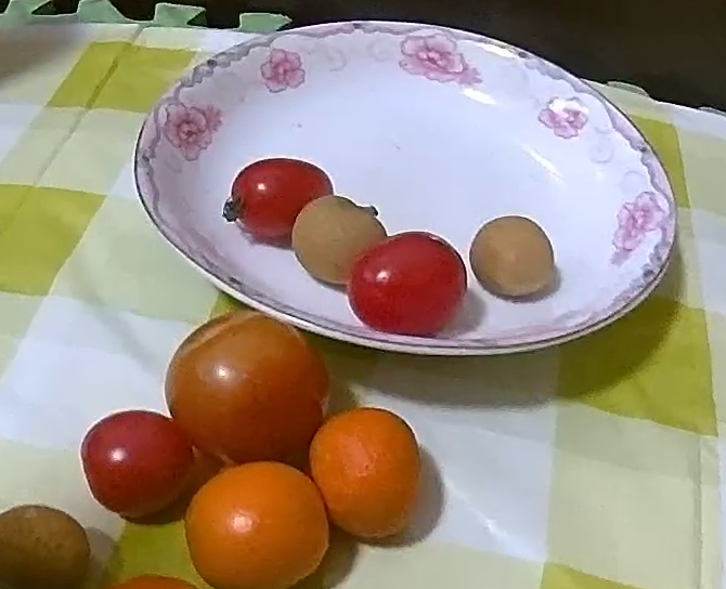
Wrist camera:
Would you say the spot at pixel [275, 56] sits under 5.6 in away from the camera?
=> no
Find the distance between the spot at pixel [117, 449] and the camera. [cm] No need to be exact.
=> It's 20 cm away.
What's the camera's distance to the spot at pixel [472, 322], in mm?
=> 253 mm, roughly.
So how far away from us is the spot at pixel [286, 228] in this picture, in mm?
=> 265 mm or so.
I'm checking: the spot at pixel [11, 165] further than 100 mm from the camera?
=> yes
